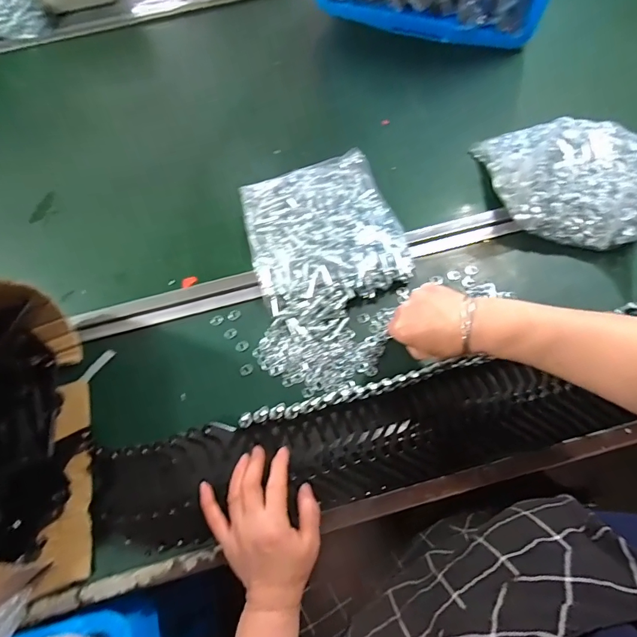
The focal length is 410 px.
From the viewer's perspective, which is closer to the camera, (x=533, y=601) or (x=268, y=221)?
(x=533, y=601)

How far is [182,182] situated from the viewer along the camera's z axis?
2.822 feet

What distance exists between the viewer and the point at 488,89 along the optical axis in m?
0.614

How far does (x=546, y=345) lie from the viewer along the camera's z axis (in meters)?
0.367

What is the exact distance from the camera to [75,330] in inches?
21.26

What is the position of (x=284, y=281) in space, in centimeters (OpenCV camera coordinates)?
(-4.3, -4.7, 52.0)

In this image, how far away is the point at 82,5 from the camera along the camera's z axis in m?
0.834

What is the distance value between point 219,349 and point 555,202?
1.516ft

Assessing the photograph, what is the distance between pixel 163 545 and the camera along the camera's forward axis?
425 millimetres

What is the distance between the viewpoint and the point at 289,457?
439mm

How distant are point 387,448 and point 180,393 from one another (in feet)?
0.822

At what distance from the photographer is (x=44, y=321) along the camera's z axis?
0.501 metres

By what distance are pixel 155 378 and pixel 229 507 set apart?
18.8 cm

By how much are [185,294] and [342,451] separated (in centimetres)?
28.8

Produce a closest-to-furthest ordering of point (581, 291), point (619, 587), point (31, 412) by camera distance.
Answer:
point (619, 587)
point (31, 412)
point (581, 291)

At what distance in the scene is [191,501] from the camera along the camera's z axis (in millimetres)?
429

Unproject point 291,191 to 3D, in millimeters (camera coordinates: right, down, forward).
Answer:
(-37, -177, 578)

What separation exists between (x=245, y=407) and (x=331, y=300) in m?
0.167

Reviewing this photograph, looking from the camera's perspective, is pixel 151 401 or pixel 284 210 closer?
pixel 151 401

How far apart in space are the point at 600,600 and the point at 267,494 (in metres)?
0.282

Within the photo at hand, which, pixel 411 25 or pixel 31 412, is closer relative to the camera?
pixel 31 412

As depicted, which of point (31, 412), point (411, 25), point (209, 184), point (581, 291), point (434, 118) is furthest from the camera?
point (209, 184)

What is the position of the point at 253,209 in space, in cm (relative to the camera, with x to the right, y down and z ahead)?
(-9.0, -15.2, 57.5)
